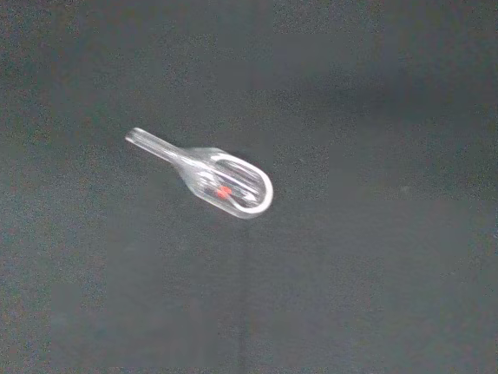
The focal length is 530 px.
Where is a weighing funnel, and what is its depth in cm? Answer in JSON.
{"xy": [217, 178], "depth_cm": 37.6}
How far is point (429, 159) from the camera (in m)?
0.411
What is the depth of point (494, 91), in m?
0.453
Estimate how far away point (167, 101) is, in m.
0.401
